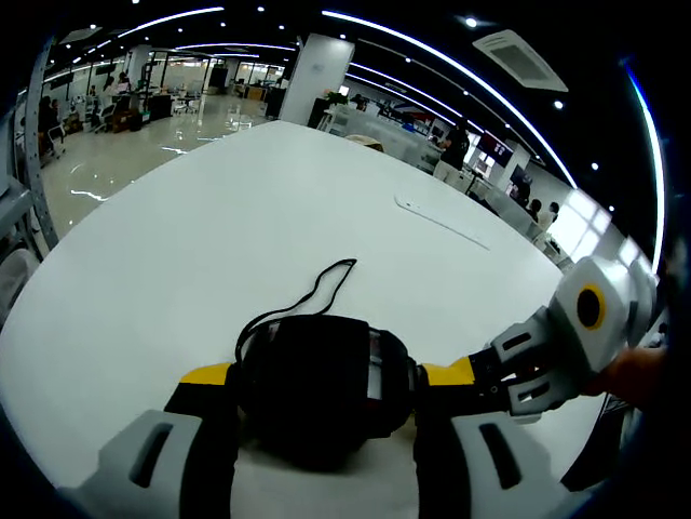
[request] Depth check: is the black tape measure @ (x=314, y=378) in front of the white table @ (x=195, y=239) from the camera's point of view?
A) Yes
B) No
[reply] A
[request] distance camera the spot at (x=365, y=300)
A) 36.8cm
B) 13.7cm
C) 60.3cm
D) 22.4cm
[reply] D
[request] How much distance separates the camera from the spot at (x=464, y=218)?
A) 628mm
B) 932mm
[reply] A
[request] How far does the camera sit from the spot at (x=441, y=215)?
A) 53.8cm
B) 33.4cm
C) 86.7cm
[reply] A
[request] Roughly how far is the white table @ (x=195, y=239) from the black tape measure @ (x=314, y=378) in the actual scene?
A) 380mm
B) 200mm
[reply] B
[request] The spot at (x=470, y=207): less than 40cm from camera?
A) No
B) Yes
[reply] A
